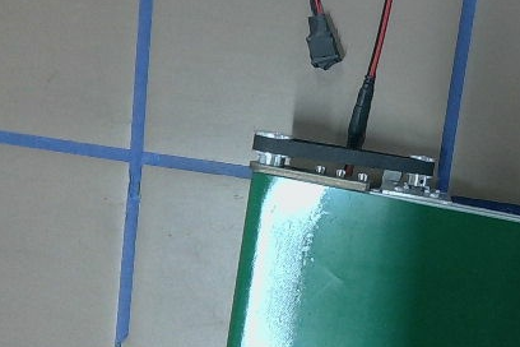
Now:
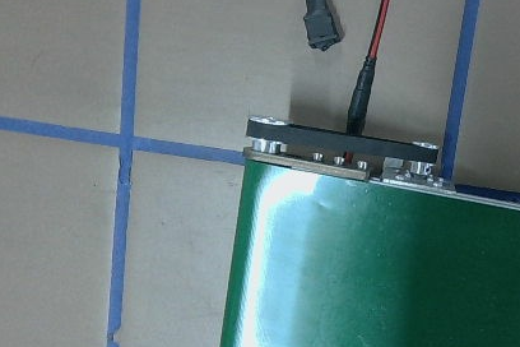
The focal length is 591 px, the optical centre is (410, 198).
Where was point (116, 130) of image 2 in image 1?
[126, 146]
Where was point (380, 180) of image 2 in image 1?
[380, 191]
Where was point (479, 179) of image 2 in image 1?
[475, 191]
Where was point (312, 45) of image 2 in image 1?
[315, 64]
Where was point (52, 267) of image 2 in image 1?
[63, 278]
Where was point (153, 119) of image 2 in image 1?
[162, 135]
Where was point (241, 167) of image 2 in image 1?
[247, 181]
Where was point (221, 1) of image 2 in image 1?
[228, 23]
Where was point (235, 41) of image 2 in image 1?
[241, 61]
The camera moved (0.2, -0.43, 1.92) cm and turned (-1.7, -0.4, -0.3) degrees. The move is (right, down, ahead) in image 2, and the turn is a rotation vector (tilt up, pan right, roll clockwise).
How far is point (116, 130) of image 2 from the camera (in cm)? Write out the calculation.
In image 1: (126, 146)
Lens distortion: small
With the camera's turn undone = (126, 146) rotated by (1.7, 0.4, 0.3) degrees = (131, 127)
Parallax in x = 131 - 116 = 15 px
Pixels from centre = 131 - 410 = -279 px
Depth = (focal length * move right - pixels from centre * move ahead) / parallax = (591 * 0.2 - (-279) * 1.92) / 15 = (118.2 - (-535.68)) / 15 = 653.88 / 15 = 43.6 cm
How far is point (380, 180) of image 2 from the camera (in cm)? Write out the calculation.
In image 1: (380, 191)
Lens distortion: small
With the camera's turn undone = (380, 191) rotated by (1.7, 0.4, 0.3) degrees = (384, 173)
Parallax in y = 173 - 180 = -7 px, too small to triangulate
Estimated depth: about 37.4 cm
